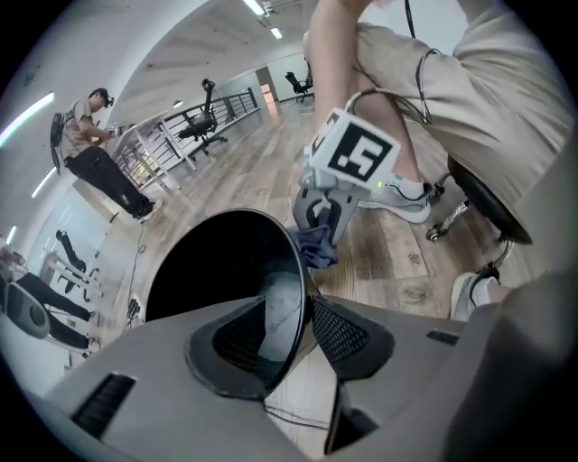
Prompt: Going by depth from the camera, is point (364, 193) the nearer one relative to point (349, 285)? Return a boolean.
Response: True

Prompt: Point (188, 176) and point (360, 264): which one is nearer to the camera?
Response: point (360, 264)

Prompt: Say whether point (312, 176) sits closer to the lens than point (351, 323) does. Return a boolean.
Response: False

Prompt: In this picture, how far from the camera is point (234, 173)? I need it in meters. Number only.
Response: 0.880

Prompt: Tell me how far it is between point (351, 323) and point (188, 176). I need it in meters. Number only.
Response: 1.915

